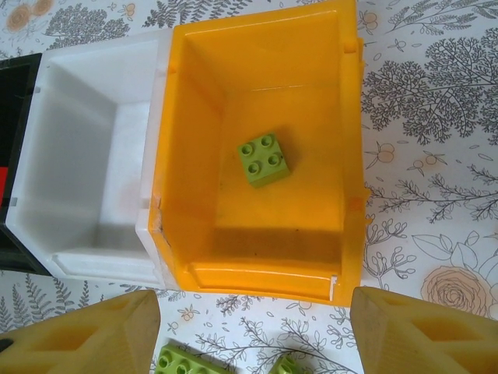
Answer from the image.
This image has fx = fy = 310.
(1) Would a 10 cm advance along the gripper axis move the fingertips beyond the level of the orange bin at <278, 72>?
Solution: no
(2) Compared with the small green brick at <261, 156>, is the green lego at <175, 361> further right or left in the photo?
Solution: left
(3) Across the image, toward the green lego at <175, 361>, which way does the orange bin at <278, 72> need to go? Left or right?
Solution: left
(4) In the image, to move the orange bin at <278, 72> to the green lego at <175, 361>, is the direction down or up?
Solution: down
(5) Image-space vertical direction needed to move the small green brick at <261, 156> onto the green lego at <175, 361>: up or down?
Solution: down
